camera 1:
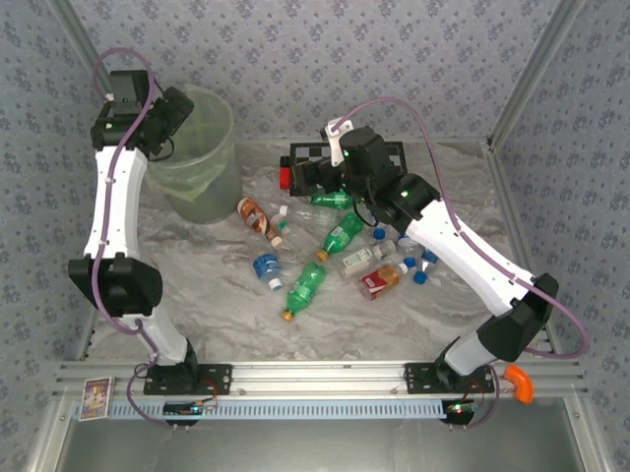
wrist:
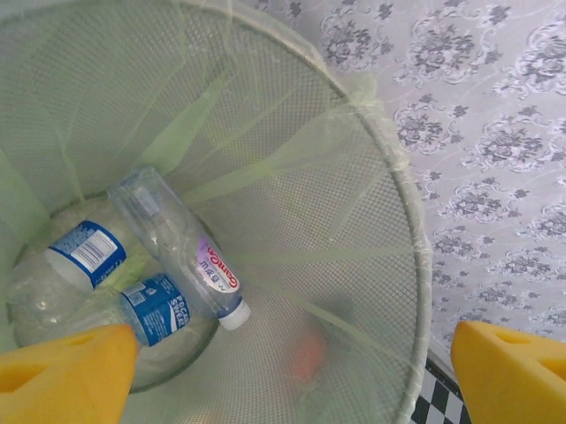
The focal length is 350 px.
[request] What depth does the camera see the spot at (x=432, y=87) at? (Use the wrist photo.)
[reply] 32.4 centimeters.
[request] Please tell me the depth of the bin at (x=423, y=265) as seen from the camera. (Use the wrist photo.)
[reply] 22.2 centimeters.
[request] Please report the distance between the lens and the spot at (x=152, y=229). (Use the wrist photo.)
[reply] 32.7 centimeters.
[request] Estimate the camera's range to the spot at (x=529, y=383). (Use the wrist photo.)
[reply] 6.4 centimeters.
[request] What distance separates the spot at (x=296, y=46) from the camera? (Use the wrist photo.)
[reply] 20.7 centimeters.
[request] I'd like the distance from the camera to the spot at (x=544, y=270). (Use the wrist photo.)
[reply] 42.2 centimeters.
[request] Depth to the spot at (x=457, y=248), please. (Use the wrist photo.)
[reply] 46.6 centimeters.
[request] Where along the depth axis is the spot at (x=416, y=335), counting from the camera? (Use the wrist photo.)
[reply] 20.8 centimeters.
